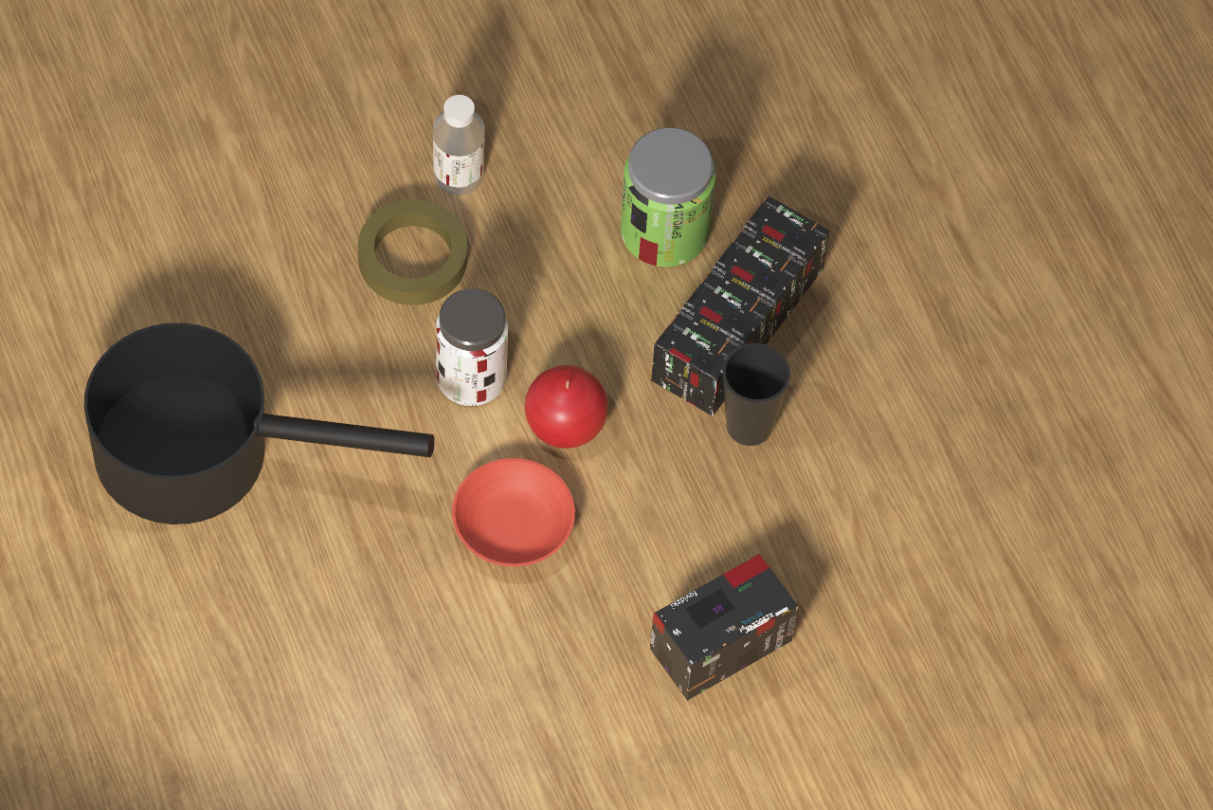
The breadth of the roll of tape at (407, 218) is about 0.11 metres.
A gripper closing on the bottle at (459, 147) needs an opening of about 0.05 metres.
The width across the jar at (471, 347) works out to 0.07 metres.
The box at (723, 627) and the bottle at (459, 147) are 0.58 metres apart.
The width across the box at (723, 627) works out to 0.09 metres.
